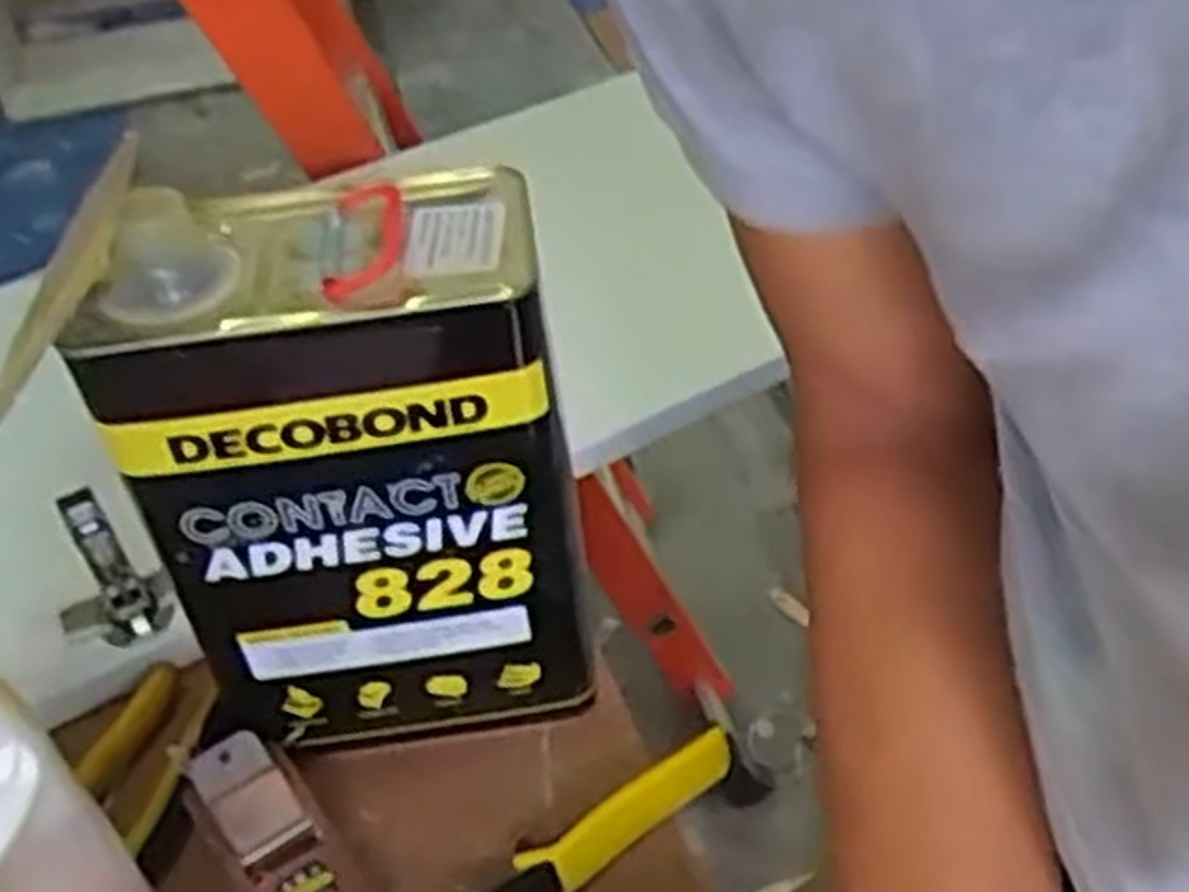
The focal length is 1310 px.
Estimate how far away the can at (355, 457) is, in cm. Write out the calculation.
Endpoints: (322, 186), (322, 749)
Actual size ≈ 23.4 cm
Apparent size = 749 - 186 = 563 px
Depth = focal length * actual size / apparent size = 1310 * 23.4 / 563 = 54.4 cm
